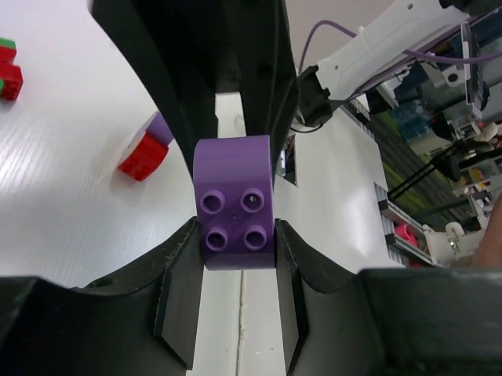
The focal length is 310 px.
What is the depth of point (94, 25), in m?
0.419
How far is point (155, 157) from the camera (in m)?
0.342
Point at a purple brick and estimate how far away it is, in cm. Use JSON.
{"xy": [232, 172], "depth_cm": 12.6}
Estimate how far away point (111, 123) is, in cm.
38.2
